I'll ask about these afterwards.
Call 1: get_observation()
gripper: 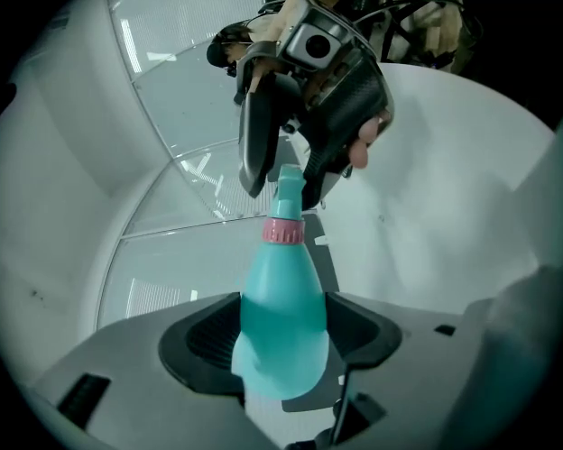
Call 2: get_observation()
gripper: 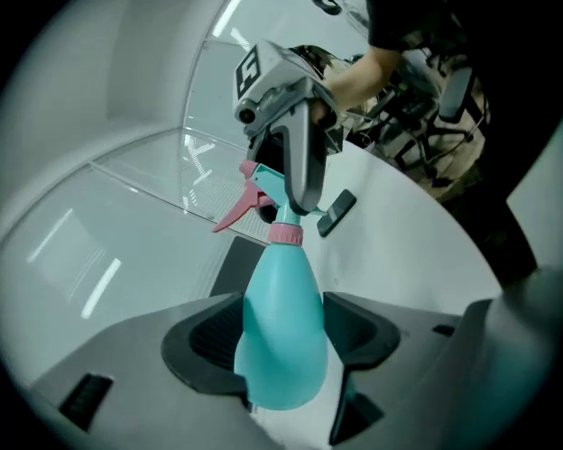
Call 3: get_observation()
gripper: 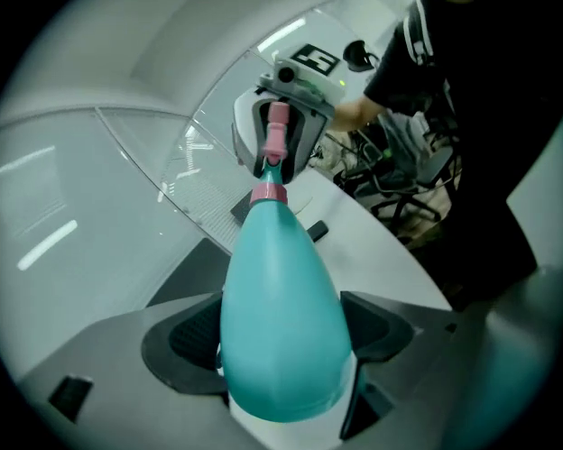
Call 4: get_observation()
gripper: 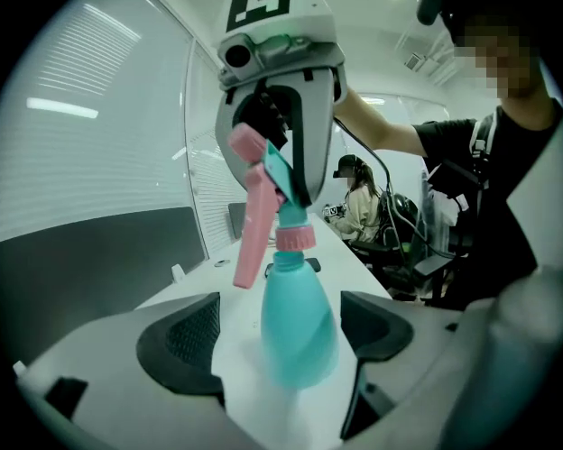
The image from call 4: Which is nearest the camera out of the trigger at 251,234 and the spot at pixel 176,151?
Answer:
The trigger at 251,234
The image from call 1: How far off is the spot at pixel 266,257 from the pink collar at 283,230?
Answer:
~2.0 centimeters
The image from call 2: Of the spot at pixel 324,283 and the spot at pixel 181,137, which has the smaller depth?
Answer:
The spot at pixel 324,283
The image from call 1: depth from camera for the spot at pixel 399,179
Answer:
~16.8 centimeters
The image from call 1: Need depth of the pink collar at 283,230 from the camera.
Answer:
~7.8 centimeters
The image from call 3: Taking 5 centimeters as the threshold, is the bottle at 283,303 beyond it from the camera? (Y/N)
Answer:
Y
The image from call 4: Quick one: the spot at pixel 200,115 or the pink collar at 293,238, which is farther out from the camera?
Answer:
The spot at pixel 200,115
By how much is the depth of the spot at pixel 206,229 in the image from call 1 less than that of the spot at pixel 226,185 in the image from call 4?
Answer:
14.0 centimeters
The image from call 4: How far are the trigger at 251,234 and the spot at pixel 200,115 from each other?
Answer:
~102.4 centimeters
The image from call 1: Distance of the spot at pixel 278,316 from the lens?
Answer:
~6.7 centimeters
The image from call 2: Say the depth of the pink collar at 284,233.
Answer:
~9.7 centimeters
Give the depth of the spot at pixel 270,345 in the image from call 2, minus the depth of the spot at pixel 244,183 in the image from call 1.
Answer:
-3.4 centimeters
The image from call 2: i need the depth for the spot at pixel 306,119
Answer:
~8.9 centimeters
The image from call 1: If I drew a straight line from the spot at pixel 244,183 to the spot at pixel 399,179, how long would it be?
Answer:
~22.6 centimeters
